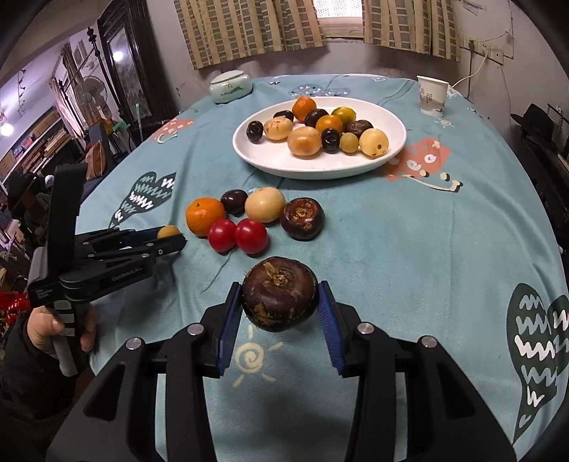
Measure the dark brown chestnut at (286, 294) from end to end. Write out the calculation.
True size ≈ 3.9 cm
Edge pixels: (242, 294), (318, 294)
Size in pixels = 318 - 242 = 76 px
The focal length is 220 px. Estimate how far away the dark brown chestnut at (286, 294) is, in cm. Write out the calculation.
Distance = focal length × true size / size in pixels = 220 × 3.9 / 76 = 11.3 cm
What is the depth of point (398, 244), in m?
0.177
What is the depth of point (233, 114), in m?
0.464
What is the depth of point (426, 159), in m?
0.242
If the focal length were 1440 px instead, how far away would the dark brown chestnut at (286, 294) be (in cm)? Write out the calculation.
Distance = focal length × true size / size in pixels = 1440 × 3.9 / 76 = 73.9 cm
